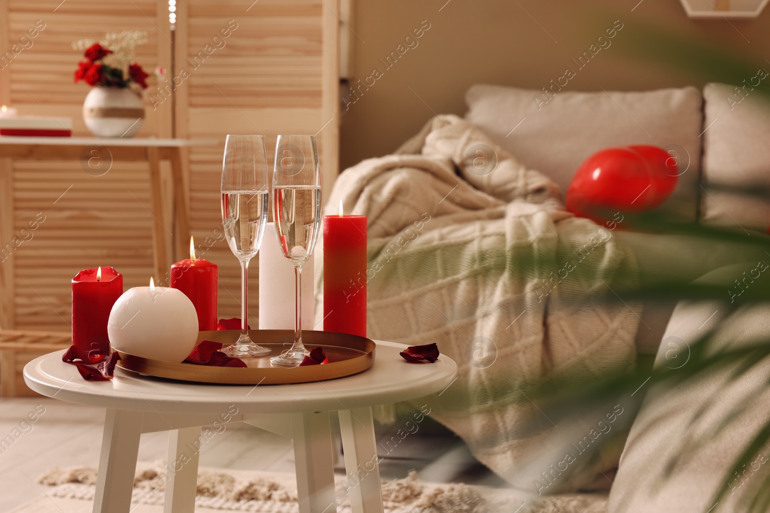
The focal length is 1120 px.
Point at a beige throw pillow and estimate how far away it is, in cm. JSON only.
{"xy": [592, 128], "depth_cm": 281.2}
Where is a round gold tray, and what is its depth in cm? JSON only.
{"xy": [261, 369], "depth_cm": 106.9}
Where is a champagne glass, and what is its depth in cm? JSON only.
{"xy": [296, 218], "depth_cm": 114.1}
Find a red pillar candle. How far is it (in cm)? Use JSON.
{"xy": [345, 273], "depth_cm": 122.7}
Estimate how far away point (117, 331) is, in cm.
112.7
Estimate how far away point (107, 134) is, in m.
2.580
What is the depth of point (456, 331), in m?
2.064
